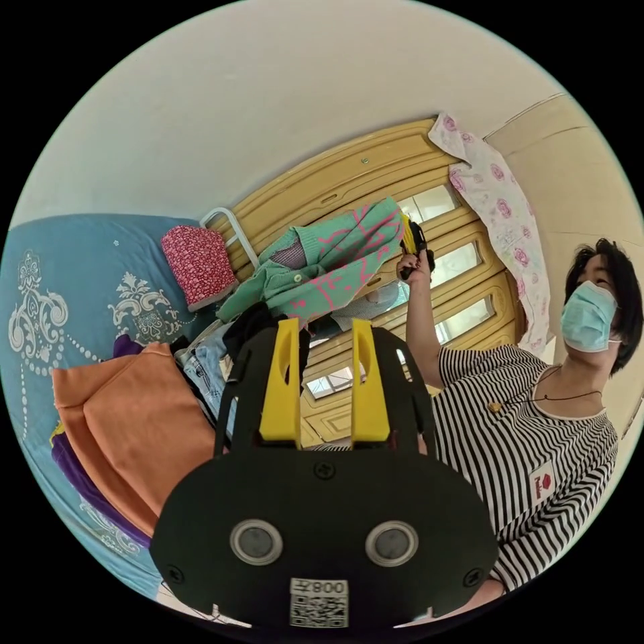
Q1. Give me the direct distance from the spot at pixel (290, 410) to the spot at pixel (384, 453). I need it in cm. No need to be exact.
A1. ~4 centimetres

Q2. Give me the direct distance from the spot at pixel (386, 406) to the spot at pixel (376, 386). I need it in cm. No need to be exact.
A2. ~1 centimetre

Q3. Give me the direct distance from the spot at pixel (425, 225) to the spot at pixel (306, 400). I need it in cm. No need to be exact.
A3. ~119 centimetres

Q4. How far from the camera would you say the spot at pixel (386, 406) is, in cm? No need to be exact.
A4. I'd estimate 7 centimetres.

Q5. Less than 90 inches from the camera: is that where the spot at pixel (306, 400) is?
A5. Yes.

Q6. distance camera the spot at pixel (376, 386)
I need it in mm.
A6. 80 millimetres from the camera.

